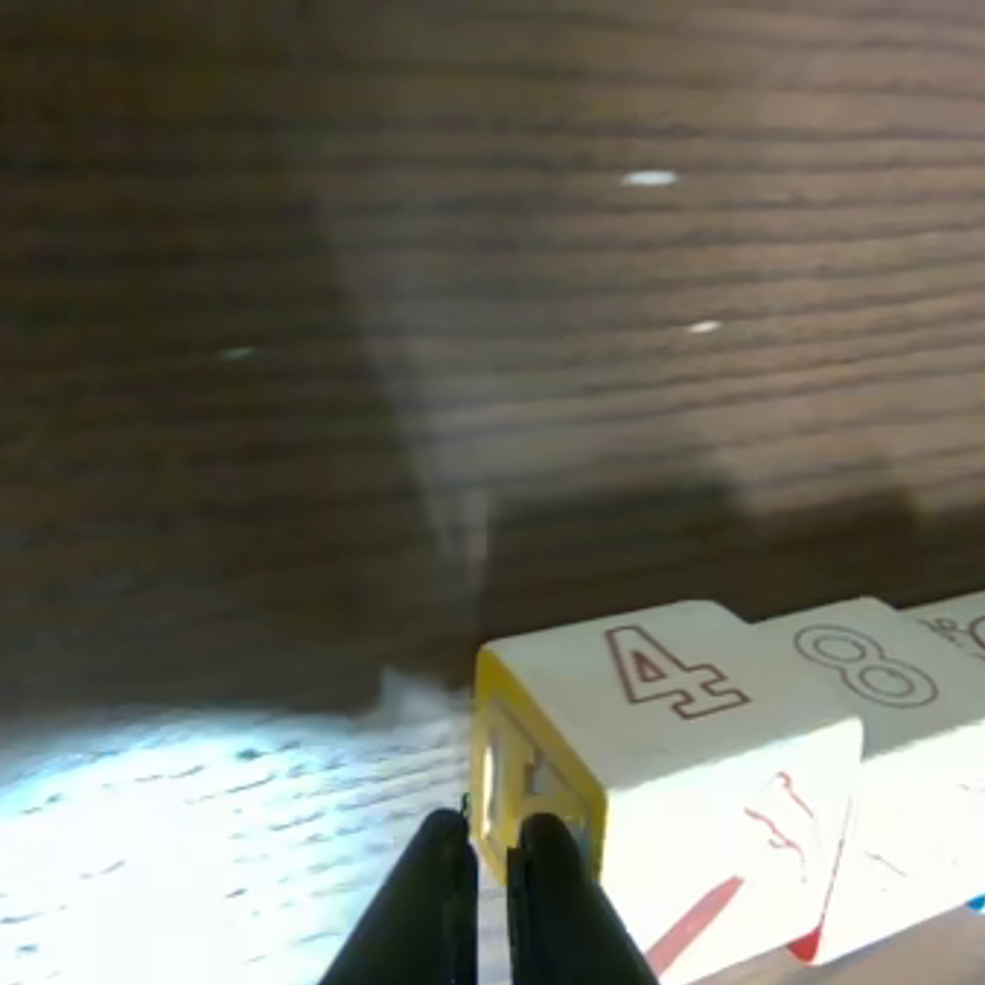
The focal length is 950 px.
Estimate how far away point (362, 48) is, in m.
0.080
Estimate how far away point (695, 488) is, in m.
0.115
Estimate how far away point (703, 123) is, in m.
0.097
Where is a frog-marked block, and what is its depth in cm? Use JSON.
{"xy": [651, 738], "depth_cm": 9.2}
